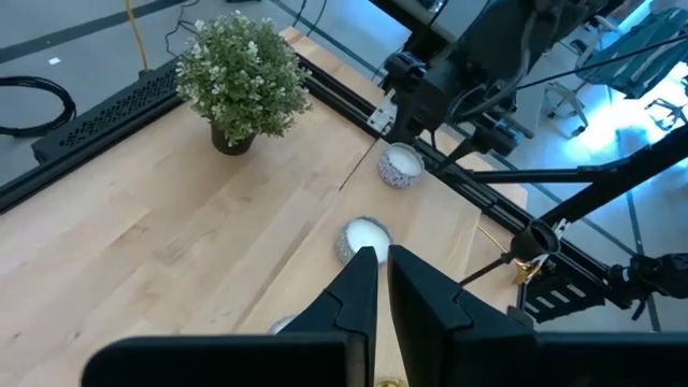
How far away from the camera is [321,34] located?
2.58 metres

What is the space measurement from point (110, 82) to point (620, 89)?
4.17 meters

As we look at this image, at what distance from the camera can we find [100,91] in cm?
154.2

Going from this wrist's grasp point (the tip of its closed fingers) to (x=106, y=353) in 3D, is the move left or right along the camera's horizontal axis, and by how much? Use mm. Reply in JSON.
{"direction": "left", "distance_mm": 35}

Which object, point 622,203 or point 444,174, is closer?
point 444,174

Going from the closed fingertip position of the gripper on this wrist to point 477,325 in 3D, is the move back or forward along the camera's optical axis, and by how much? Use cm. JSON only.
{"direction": "back", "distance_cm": 5.1}

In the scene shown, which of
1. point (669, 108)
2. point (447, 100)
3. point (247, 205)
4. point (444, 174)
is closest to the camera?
point (447, 100)

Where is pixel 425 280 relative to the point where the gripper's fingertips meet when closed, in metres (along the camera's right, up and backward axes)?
(0.008, 0.000, 0.030)

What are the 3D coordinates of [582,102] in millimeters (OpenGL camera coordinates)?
(2672, 1071, -3908)

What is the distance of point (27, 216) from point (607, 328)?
8.793 feet

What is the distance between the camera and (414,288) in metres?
0.08

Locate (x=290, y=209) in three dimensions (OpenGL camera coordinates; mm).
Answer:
(-94, -20, -584)

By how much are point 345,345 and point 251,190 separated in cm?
55.9

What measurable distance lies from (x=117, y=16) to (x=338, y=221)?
6.964 feet

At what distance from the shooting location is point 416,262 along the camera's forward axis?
91 mm

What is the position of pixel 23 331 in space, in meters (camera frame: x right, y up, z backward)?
(-0.340, -0.141, -0.362)

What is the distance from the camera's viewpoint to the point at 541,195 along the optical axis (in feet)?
8.15

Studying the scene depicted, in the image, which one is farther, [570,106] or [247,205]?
[570,106]

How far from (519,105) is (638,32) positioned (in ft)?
10.31

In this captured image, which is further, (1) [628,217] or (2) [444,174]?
(1) [628,217]

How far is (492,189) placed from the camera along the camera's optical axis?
81.5 centimetres

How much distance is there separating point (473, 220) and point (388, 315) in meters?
0.22

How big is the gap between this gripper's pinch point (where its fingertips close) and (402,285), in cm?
2.4

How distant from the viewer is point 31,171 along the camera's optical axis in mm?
433

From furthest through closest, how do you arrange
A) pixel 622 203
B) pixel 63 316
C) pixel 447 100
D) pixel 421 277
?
pixel 622 203
pixel 63 316
pixel 447 100
pixel 421 277

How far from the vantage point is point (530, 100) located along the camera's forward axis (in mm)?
1068

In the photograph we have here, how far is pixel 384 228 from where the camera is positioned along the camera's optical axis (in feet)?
1.32
